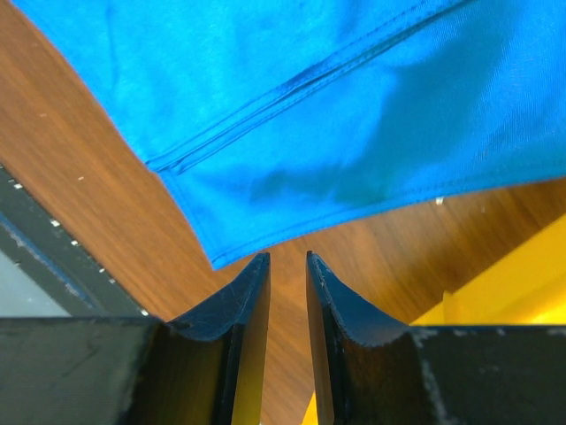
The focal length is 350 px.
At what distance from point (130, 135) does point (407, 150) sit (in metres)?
0.17

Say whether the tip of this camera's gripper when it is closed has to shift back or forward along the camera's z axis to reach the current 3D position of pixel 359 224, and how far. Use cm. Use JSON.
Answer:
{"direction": "forward", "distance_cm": 5.1}

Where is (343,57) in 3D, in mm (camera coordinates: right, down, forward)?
(24, -72, 154)

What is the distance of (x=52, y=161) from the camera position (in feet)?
0.87

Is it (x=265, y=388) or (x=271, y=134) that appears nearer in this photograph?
(x=271, y=134)

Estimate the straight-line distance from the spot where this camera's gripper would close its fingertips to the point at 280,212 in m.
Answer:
0.07

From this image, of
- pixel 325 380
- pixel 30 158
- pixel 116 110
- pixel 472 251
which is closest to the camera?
pixel 325 380

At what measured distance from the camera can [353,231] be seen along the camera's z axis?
20.5cm

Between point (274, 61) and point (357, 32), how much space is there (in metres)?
0.04

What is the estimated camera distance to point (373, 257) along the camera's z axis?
0.21 m

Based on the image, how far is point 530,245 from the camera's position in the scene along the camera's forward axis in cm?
16.5

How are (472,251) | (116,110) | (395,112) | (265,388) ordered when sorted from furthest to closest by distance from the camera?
1. (265,388)
2. (116,110)
3. (472,251)
4. (395,112)

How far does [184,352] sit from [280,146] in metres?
0.15

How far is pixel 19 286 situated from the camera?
0.39m

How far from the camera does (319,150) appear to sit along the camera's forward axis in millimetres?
182

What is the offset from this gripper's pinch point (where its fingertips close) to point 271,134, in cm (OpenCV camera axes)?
(-0.9, -6.3, 3.8)

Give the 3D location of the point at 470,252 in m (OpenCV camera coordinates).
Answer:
(0.097, 0.019, 0.186)

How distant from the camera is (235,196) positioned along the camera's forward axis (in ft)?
0.71

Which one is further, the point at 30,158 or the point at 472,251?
the point at 30,158

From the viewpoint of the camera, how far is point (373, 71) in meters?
0.15

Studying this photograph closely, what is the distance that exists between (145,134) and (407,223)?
16.4 cm

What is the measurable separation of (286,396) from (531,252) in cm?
26.1

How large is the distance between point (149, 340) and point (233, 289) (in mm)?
68

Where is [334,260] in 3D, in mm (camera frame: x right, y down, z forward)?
(28, 27, 222)

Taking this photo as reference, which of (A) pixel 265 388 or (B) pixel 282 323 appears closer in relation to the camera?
(B) pixel 282 323

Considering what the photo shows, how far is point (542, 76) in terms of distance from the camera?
132 mm

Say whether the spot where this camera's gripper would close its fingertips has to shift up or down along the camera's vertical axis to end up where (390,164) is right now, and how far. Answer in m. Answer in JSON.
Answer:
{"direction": "up", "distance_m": 0.045}
